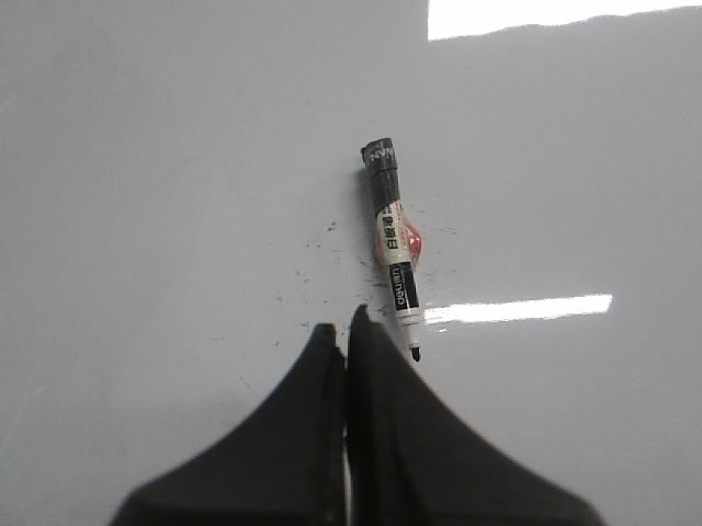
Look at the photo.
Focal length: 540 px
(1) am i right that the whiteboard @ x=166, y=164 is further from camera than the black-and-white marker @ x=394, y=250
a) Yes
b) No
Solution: a
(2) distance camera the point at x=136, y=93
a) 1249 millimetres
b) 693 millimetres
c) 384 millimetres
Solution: c
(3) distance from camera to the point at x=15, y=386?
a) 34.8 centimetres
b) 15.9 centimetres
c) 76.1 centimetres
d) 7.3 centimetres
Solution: a
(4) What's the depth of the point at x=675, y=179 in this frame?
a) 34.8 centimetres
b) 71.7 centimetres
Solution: a
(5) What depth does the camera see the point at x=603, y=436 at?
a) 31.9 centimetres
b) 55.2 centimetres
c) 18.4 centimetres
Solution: a
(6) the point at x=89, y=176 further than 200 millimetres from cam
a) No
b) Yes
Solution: b
